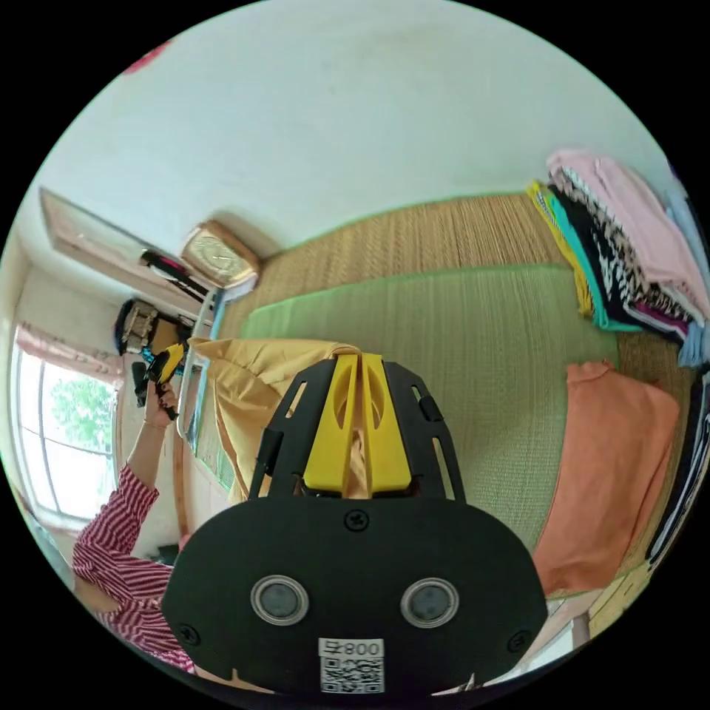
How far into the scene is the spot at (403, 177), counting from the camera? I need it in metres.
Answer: 0.422 m.
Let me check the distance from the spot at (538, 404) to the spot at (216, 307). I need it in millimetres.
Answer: 1348 mm.
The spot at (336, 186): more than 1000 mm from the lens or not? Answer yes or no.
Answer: No.
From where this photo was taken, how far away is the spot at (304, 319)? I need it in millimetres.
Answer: 589 mm.
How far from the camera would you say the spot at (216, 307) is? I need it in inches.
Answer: 38.4 in.
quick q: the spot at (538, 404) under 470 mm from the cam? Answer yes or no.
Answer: Yes.
